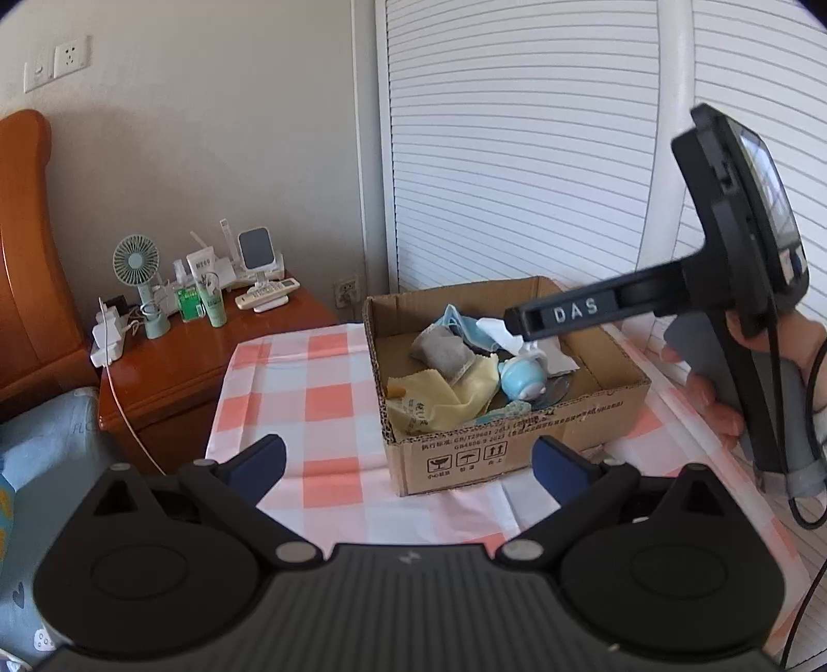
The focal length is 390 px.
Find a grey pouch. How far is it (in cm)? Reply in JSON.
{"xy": [443, 351], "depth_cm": 41.7}
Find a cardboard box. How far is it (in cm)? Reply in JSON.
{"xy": [601, 407], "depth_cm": 30.8}
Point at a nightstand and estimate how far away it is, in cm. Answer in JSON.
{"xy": [168, 381], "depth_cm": 55.4}
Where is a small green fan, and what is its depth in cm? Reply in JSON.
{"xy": [136, 253], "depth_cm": 59.8}
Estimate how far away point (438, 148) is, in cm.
78.8
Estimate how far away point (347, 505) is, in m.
0.320
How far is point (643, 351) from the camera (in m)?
0.510
